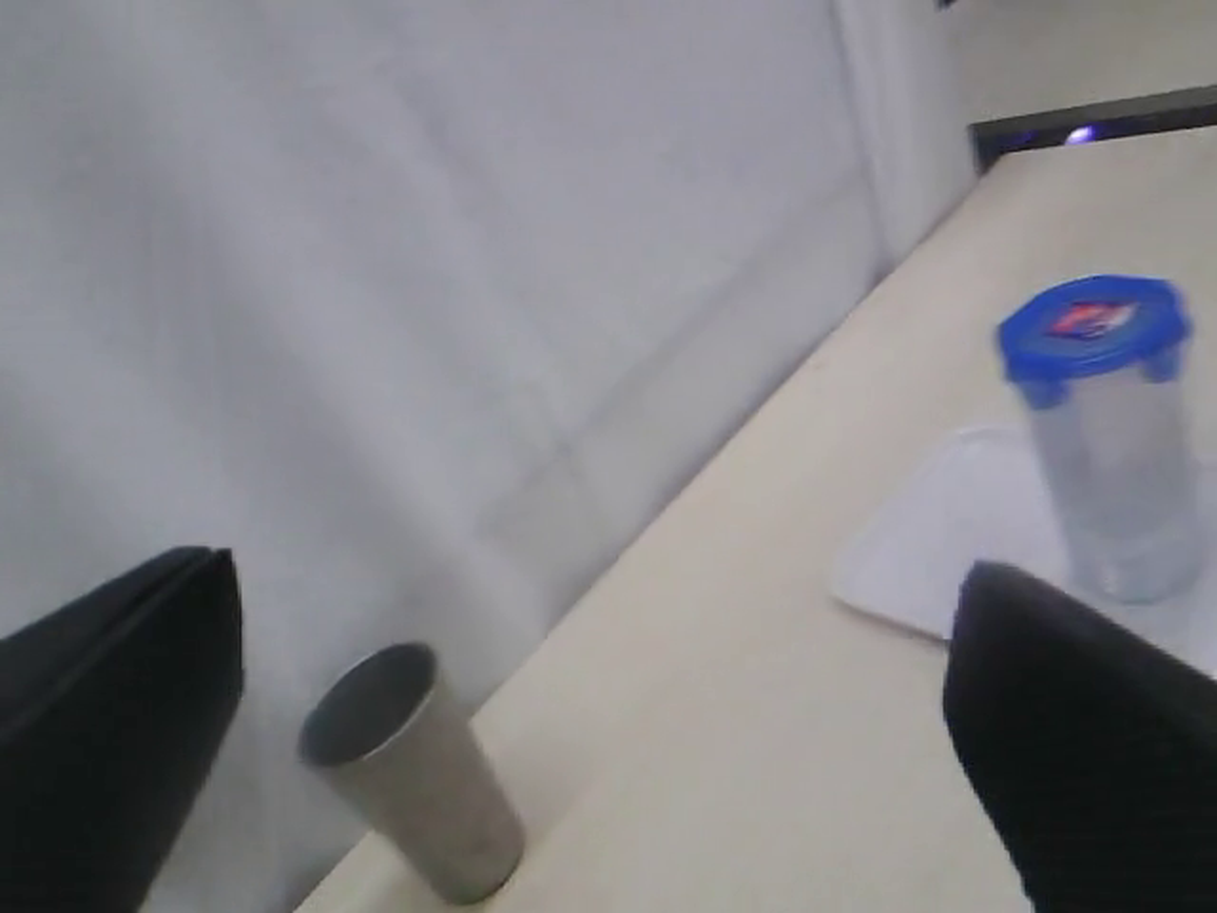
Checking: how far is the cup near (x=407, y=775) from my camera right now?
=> 51.4 cm.
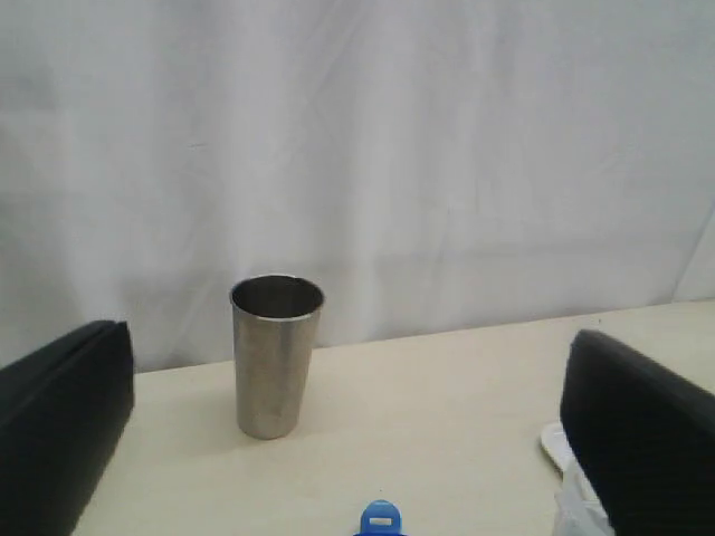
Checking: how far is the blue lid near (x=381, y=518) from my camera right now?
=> 46.2 cm.
